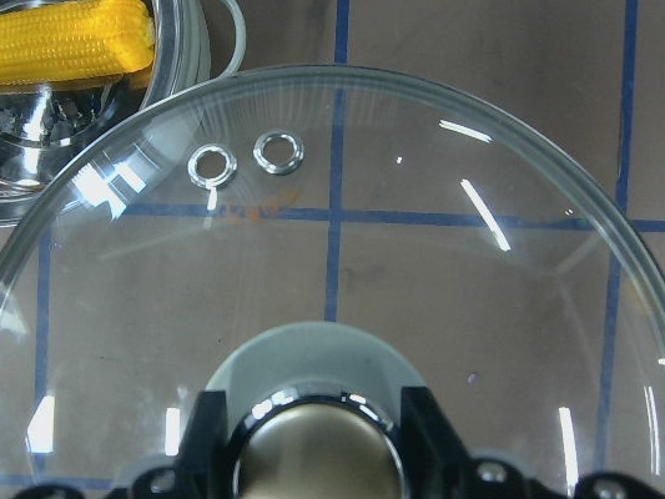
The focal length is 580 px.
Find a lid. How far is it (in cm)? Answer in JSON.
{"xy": [381, 203], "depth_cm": 44.2}
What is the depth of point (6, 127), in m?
0.420
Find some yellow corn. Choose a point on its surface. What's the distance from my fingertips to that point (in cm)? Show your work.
Where the fingertips would meet: pixel (312, 420), depth ≈ 16.0 cm
Yellow corn: pixel (89, 38), depth ≈ 37.5 cm
Forward = object depth - fingertip depth = 37.5 - 16.0 = 21.5 cm
Right of the fingertips ≈ -13.0 cm
Down from the fingertips ≈ -16.7 cm
Distance = √(forward² + right² + down²) = √(21.5² + (-13.0)² + (-16.7)²) = 30.2 cm
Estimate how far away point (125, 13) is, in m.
0.375
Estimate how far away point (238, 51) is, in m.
0.353
